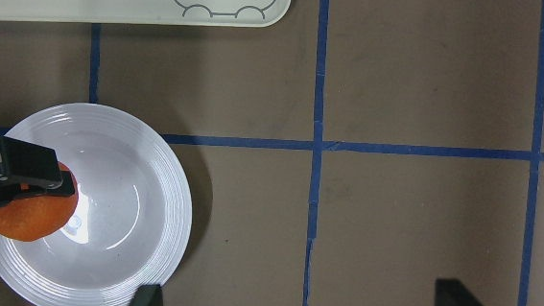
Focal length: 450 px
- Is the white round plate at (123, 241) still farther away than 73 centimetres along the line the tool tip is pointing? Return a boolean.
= false
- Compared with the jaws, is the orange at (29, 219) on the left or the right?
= left
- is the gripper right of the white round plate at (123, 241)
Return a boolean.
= true
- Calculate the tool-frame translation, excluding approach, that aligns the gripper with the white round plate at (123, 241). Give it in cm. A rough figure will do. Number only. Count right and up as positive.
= -16, -10
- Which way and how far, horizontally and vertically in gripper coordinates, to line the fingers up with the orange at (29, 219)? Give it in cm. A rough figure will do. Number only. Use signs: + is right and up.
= -20, -4
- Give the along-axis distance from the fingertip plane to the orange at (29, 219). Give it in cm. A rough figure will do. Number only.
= 20
